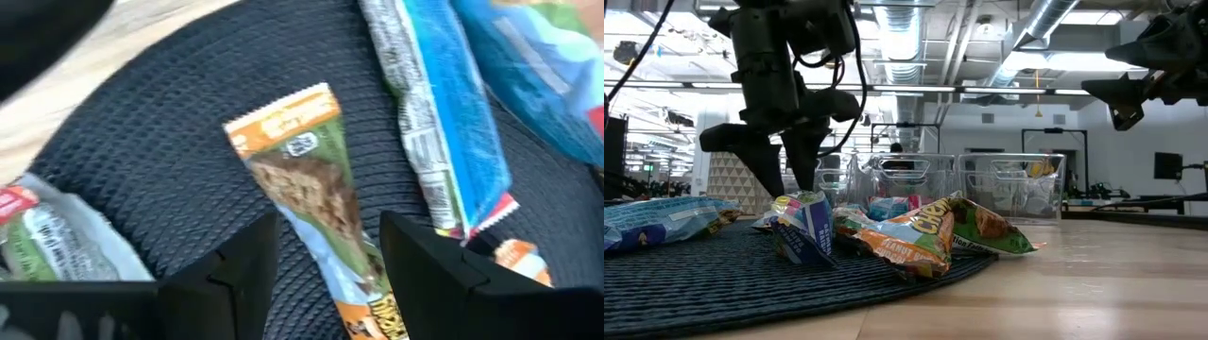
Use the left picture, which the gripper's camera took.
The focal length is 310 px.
i need the depth for the orange-and-green bar at pixel (307, 179)
13.0 centimetres
Looking at this photo, what's the depth of the point at (579, 277)?
18.6 centimetres
What's farther from the viewpoint: the point at (90, 85) or the point at (511, 89)?
The point at (511, 89)
How far is the point at (108, 287) from me, looking through this camera?
3.6 centimetres
